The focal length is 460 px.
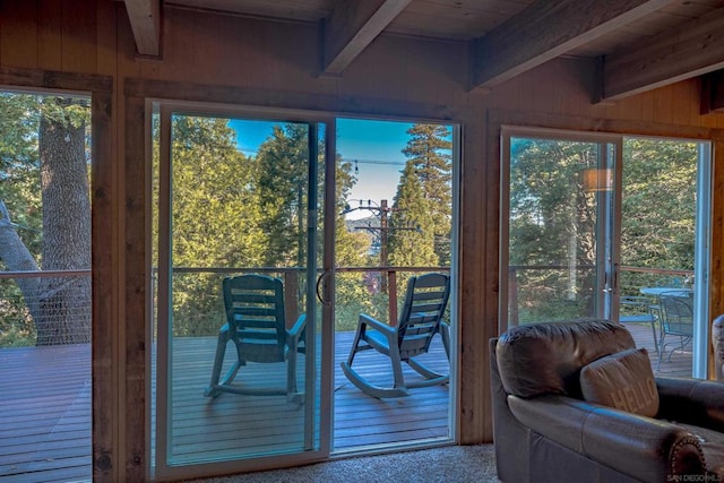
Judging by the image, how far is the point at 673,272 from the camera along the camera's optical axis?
15.0 feet

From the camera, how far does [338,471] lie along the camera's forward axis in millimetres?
2490

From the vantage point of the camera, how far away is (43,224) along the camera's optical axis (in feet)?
16.3

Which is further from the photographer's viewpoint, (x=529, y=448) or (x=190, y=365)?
(x=190, y=365)

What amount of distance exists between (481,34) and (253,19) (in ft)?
4.16

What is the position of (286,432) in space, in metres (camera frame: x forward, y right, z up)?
(2.59, -0.42, -1.07)

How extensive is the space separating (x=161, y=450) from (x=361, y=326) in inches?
80.0

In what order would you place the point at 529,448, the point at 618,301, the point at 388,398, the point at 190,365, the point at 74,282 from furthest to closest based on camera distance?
1. the point at 74,282
2. the point at 388,398
3. the point at 618,301
4. the point at 190,365
5. the point at 529,448

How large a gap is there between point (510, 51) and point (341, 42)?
917mm

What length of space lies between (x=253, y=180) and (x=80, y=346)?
3297 millimetres

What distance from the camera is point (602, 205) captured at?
3.08 metres

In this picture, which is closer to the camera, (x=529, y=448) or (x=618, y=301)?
(x=529, y=448)

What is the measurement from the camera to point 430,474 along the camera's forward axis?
2.46 m

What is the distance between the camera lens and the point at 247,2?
2.26 m

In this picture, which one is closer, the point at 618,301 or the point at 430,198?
the point at 618,301

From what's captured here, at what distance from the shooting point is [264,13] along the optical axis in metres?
2.37

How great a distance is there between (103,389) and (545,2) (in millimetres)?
2826

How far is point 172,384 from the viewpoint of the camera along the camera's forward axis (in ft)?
7.98

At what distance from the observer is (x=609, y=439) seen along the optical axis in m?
1.65

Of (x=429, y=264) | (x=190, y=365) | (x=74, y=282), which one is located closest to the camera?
(x=190, y=365)

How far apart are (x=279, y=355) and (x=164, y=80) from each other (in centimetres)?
157

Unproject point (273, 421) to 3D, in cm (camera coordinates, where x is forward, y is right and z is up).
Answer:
(258, -49, -100)

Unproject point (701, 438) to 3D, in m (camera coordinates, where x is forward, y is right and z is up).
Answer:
(1.84, 1.35, -0.78)
